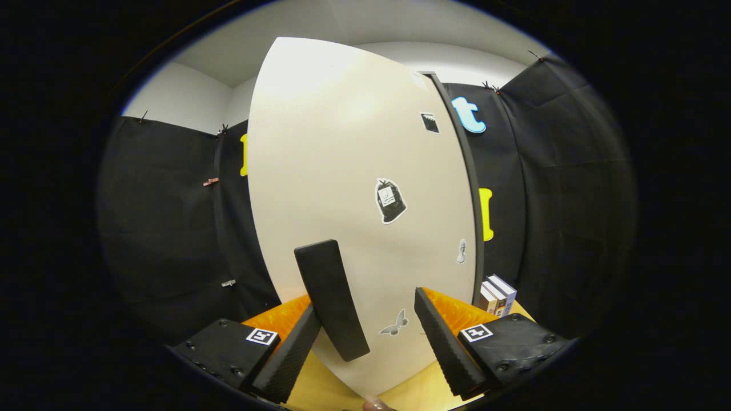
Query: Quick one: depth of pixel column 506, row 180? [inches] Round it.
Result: ~30 in
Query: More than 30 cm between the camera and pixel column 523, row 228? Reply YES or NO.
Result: YES
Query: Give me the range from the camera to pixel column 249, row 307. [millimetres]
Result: ~763 mm
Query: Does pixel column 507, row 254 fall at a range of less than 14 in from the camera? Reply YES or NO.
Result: NO
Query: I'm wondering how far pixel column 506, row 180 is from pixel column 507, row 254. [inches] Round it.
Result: ~18 in
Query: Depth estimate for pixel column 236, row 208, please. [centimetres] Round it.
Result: ~82 cm
